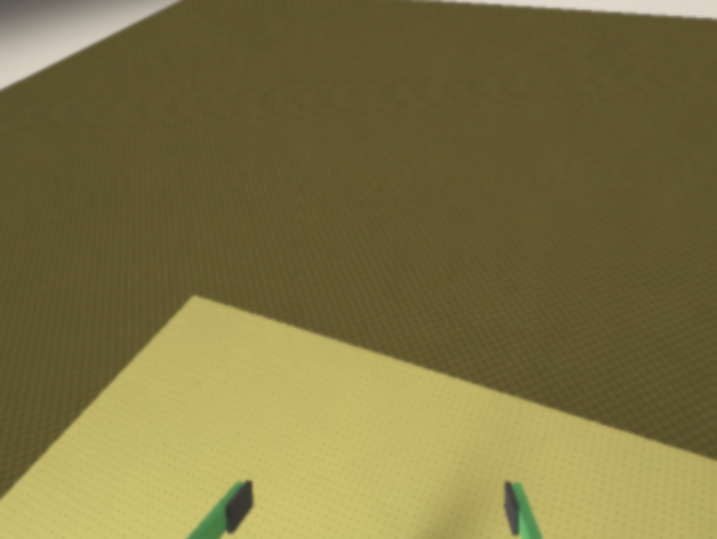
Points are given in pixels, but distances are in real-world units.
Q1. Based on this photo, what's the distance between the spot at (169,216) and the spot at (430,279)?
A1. Approx. 4.8 feet

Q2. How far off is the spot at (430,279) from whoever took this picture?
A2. Approx. 6.3 feet

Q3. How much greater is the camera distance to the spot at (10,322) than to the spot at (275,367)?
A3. Approx. 5.2 feet

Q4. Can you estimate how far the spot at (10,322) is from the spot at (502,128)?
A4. Approx. 8.7 feet

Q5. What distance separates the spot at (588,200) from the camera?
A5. Approx. 6.9 feet

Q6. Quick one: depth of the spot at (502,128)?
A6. Approx. 8.8 feet

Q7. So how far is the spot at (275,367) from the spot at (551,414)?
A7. Approx. 1.2 feet

